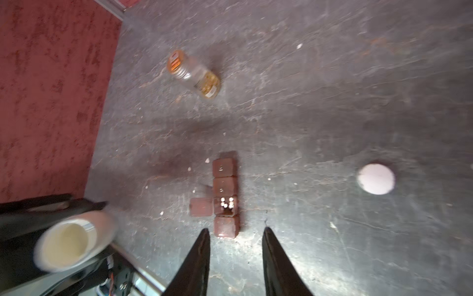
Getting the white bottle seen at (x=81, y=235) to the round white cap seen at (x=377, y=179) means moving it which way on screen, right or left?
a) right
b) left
a
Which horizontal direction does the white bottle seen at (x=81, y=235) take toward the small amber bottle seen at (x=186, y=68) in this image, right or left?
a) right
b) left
a
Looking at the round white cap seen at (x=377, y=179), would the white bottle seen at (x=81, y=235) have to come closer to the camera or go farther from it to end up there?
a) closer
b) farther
b
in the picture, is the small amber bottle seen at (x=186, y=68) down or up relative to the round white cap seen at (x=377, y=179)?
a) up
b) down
a
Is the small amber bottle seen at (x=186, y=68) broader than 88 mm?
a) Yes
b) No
b
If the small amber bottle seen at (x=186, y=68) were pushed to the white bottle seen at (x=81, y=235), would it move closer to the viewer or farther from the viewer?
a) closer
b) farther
a
